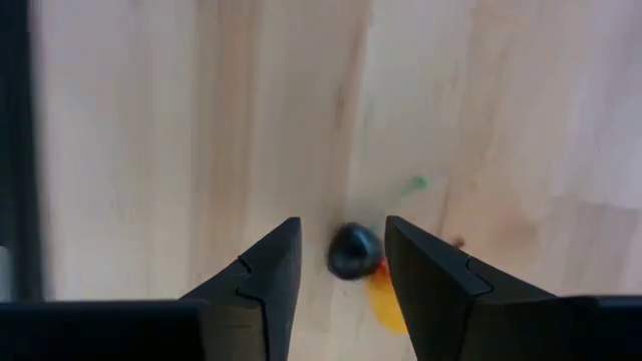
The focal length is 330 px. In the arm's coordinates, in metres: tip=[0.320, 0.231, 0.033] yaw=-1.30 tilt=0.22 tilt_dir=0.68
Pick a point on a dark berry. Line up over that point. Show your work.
Dark berry: pixel (353, 251)
Spot straight below the gripper: (349, 207)
Error right in the image: about 0.002 m
Error up in the image: about -0.017 m
Image right, in the arm's axes = (cos(yaw), sin(yaw)) = (cos(-1.30), sin(-1.30)) = (0.267, -0.964)
Image up, in the arm's axes = (-sin(yaw), cos(yaw)) = (0.964, 0.267)
Move = error right * image right + error up * image up = 0.002 * (0.267, -0.964) + (-0.017) * (0.964, 0.267) = (-0.016, -0.006) m
Target = tip + move = (0.320, 0.231) + (-0.016, -0.006) = (0.304, 0.225) m
Length of the move = sqrt((-0.016)^2 + (-0.006)^2) = 0.017 m
Lined up to begin with (within 0.02 m)? 0.017 < 0.02, so yes
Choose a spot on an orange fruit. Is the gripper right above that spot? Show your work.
Orange fruit: pixel (386, 299)
Spot straight below the gripper: (349, 207)
Error right in the image: about 0.018 m
Error up in the image: about -0.043 m
Image right, in the arm's axes = (cos(yaw), sin(yaw)) = (cos(-1.30), sin(-1.30)) = (0.267, -0.964)
Image up, in the arm's axes = (-sin(yaw), cos(yaw)) = (0.964, 0.267)
Move = error right * image right + error up * image up = 0.018 * (0.267, -0.964) + (-0.043) * (0.964, 0.267) = (-0.037, -0.029) m
Target = tip + move = (0.320, 0.231) + (-0.037, -0.029) = (0.283, 0.202) m
Length of the move = sqrt((-0.037)^2 + (-0.029)^2) = 0.047 m
Lined up (within 0.02 m)? 0.047 >= 0.02, so no
